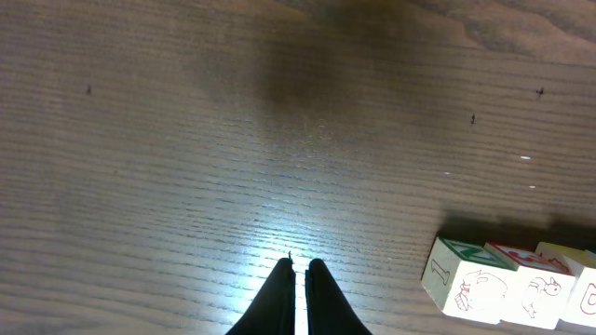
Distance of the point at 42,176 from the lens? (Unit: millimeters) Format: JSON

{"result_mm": 161}

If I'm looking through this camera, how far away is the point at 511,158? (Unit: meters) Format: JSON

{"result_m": 0.168}

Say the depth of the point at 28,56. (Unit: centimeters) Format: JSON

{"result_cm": 15.0}

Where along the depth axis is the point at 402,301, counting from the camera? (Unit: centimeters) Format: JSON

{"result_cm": 18.2}

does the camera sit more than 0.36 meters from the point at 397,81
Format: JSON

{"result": false}

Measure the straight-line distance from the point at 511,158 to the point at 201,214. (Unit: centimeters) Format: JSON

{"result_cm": 17.6}

